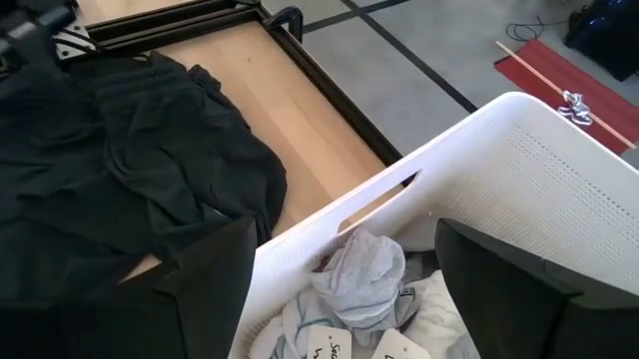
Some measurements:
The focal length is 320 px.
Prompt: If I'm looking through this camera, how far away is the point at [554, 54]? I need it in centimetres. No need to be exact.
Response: 208 centimetres

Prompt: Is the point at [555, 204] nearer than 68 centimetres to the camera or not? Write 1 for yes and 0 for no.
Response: 1

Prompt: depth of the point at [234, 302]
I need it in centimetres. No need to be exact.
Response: 9 centimetres

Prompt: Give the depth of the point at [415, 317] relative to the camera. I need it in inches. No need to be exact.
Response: 10 inches

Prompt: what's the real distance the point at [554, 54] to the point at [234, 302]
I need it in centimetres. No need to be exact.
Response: 264 centimetres

